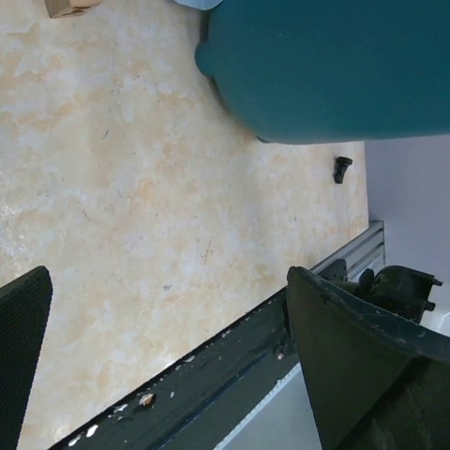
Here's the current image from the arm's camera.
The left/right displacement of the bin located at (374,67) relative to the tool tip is 15.2 centimetres to the right.
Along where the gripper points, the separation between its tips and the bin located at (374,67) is 20.1 centimetres.
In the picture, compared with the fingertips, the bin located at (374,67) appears higher.
